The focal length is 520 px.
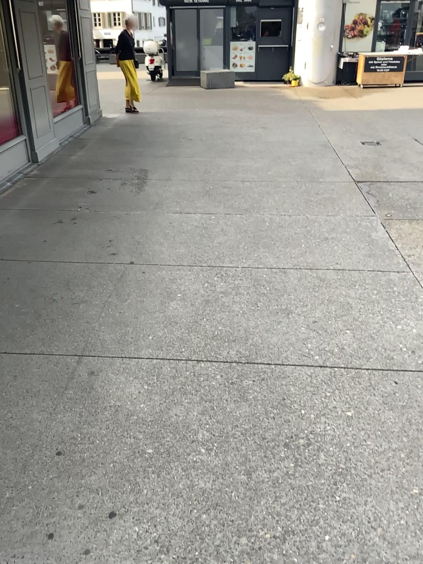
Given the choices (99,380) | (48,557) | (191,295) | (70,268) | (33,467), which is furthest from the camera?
(70,268)

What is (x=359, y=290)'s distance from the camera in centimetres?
316

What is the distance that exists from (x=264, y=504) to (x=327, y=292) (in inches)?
64.5

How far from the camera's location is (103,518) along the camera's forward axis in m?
1.69

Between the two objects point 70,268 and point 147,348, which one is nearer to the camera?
point 147,348

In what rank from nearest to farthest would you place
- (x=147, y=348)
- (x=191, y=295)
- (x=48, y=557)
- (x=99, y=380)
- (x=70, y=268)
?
(x=48, y=557) < (x=99, y=380) < (x=147, y=348) < (x=191, y=295) < (x=70, y=268)

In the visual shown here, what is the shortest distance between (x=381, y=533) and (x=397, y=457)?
1.16ft

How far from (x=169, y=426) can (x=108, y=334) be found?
2.60ft

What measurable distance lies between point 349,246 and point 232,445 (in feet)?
7.27

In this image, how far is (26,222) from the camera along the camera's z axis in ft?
14.2

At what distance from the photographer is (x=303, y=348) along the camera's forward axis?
259 cm

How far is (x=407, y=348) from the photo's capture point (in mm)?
2587

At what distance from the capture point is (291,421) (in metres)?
2.12

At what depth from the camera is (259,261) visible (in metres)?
3.58

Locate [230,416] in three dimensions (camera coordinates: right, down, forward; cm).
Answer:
(8, 56, 215)

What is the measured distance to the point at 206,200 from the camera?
188 inches

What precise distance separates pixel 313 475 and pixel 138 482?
62 centimetres

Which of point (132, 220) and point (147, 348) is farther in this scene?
point (132, 220)

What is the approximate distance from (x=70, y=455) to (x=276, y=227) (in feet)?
8.88

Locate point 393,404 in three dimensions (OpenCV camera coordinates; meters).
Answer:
(0.77, 0.52, 2.20)

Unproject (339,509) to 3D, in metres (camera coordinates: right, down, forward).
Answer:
(0.43, 0.75, 1.73)

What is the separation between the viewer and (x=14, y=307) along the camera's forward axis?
2.99m

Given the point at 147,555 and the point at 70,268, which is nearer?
the point at 147,555
